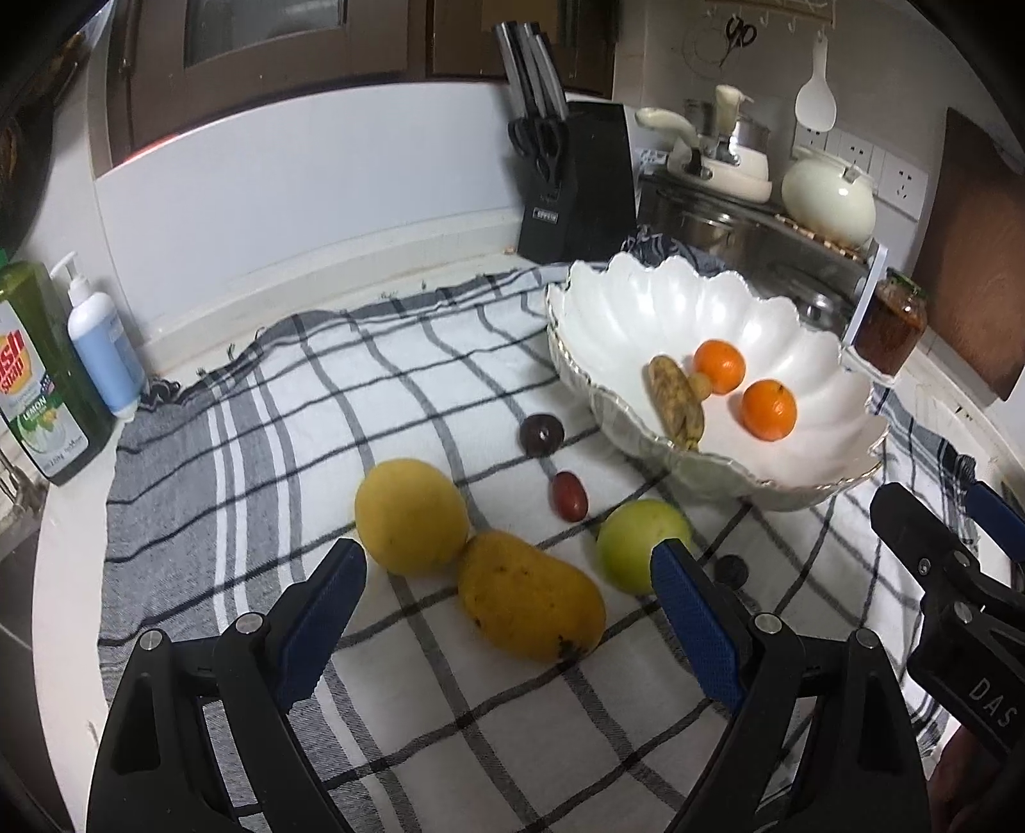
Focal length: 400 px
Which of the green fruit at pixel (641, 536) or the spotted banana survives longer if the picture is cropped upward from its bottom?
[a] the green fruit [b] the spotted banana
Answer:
[b] the spotted banana
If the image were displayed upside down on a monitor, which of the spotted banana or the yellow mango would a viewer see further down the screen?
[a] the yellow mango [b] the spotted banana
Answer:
[b] the spotted banana
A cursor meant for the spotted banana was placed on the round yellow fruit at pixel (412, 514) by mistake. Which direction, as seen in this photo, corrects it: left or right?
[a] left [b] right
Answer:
[b] right
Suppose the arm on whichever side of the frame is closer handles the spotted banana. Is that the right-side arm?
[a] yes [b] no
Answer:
[a] yes
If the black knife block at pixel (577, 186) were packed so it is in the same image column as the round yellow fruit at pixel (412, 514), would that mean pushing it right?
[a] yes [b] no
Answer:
[b] no
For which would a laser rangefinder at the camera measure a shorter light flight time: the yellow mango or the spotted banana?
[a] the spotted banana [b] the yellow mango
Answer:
[b] the yellow mango
